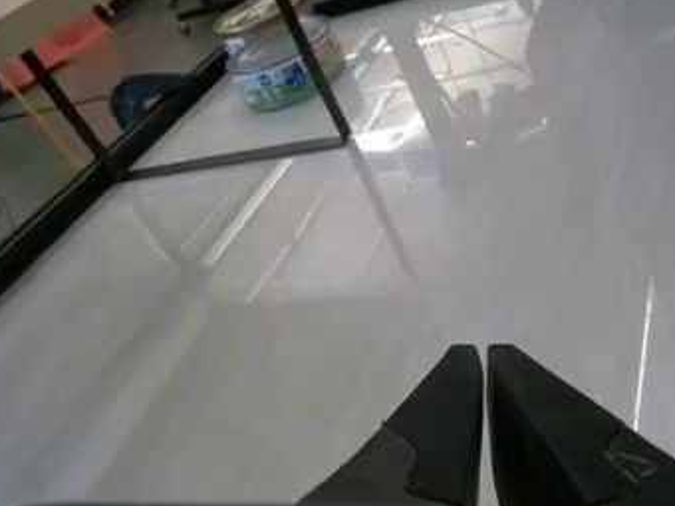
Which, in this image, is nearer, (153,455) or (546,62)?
(153,455)

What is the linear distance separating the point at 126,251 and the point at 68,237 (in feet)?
0.246

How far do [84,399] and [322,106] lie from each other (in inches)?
9.69

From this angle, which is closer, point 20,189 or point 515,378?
point 515,378

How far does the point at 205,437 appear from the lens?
254 mm

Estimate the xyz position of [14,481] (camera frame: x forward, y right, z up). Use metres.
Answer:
(0.285, -0.133, -0.095)

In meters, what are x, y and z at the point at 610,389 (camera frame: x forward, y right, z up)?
(0.192, 0.086, -0.043)

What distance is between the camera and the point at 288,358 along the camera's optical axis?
0.269 m

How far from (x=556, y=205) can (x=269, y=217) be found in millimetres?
164

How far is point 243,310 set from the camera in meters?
0.309

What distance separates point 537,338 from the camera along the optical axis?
8.68 inches

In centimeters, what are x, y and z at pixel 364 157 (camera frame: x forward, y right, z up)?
(37.5, 1.6, 5.5)

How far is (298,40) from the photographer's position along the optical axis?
36.2 cm

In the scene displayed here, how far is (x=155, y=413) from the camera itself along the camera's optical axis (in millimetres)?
279

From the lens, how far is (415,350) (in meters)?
0.242

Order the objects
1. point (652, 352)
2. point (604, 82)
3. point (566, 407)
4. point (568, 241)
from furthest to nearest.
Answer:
point (604, 82) > point (568, 241) > point (652, 352) > point (566, 407)

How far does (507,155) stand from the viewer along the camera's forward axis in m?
0.316

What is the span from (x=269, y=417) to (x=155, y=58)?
4257 mm

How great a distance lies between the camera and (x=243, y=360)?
0.280 m

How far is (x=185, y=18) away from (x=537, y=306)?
485.9 centimetres

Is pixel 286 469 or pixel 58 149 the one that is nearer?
pixel 286 469

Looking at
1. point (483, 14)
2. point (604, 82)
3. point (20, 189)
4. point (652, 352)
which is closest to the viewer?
point (652, 352)

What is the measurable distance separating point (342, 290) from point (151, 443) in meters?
0.098
